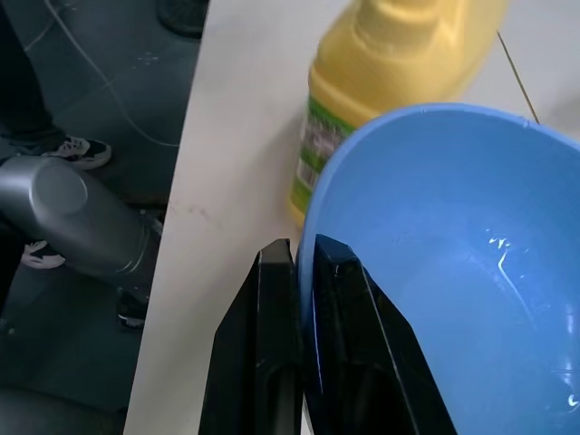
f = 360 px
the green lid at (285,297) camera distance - Not in this picture.
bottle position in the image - (390,101)
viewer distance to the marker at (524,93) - Not found.
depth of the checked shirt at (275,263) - Not in view.
